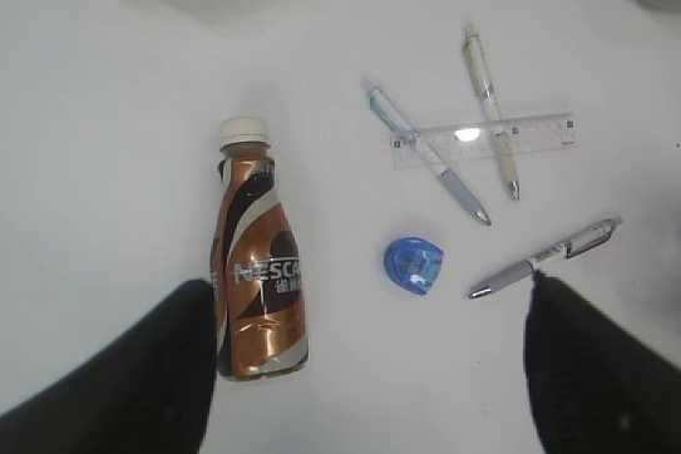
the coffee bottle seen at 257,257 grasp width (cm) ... 5.3
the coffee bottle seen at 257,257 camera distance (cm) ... 37.7
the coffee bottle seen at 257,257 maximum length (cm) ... 16.2
